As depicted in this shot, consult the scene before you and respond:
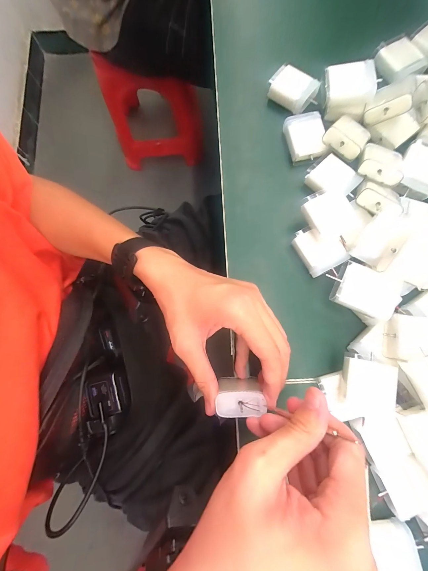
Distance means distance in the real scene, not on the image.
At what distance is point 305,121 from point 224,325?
252 millimetres

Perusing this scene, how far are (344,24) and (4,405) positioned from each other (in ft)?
2.91

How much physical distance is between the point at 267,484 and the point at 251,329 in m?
0.09

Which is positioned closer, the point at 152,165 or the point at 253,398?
the point at 253,398

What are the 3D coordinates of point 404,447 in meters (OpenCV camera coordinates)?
(0.173, 0.148, 0.220)

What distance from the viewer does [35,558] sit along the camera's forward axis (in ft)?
0.84

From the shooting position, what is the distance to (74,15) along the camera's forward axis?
1.966ft

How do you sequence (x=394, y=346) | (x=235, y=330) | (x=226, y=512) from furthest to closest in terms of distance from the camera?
(x=394, y=346) > (x=235, y=330) > (x=226, y=512)

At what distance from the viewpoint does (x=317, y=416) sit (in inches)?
6.13

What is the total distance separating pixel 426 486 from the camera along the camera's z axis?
21.2cm

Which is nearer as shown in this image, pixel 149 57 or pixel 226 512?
pixel 226 512

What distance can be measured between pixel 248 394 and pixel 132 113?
141.8 centimetres

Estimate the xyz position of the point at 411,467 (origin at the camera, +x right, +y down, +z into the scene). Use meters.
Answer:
(0.177, 0.163, 0.217)

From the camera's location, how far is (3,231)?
0.25 metres

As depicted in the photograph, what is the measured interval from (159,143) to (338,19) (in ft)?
2.25

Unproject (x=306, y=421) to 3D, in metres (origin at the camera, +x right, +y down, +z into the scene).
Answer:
(0.060, 0.088, 0.156)

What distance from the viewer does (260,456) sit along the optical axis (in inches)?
5.61

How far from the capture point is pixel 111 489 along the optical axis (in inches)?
14.62

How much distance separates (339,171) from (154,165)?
40.62 inches

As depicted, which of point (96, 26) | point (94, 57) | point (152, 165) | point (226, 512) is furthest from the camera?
point (152, 165)

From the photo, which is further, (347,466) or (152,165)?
(152,165)

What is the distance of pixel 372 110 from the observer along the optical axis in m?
0.26

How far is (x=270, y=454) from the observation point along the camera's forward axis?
14.3 centimetres
